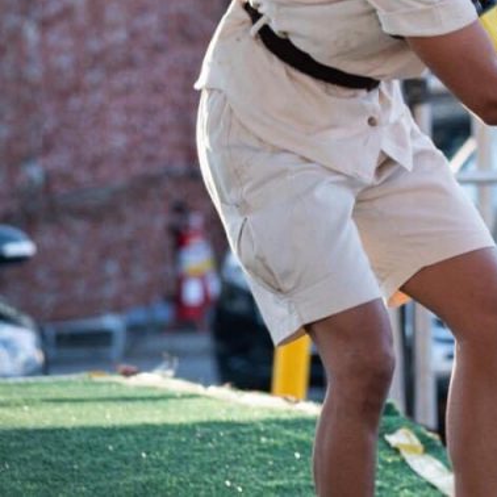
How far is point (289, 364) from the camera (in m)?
11.840
